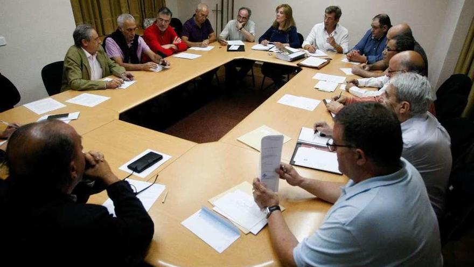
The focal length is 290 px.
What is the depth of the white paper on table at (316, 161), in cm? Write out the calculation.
Opposite edges: (290, 162), (341, 173)
Actual size: about 29.8 cm
Size in pixels = sqrt((341 - 290)^2 + (173 - 162)^2) = 52 px
Depth = focal length * actual size / size in pixels = 290 * 29.8 / 52 = 166.2 cm
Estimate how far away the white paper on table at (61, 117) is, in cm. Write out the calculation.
Opposite edges: (37, 120), (79, 116)
Actual size: about 30.0 cm
Size in pixels = sqrt((79 - 37)^2 + (120 - 116)^2) = 42 px
Depth = focal length * actual size / size in pixels = 290 * 30.0 / 42 = 207.1 cm
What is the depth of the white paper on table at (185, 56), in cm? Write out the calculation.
Opposite edges: (172, 55), (201, 55)
Actual size: about 36.4 cm
Size in pixels = 201 - 172 = 29 px
Depth = focal length * actual size / size in pixels = 290 * 36.4 / 29 = 364.0 cm
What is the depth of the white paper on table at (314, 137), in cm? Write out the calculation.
Opposite edges: (298, 134), (328, 140)
Actual size: about 19.2 cm
Size in pixels = sqrt((328 - 298)^2 + (140 - 134)^2) = 31 px
Depth = focal length * actual size / size in pixels = 290 * 19.2 / 31 = 179.6 cm
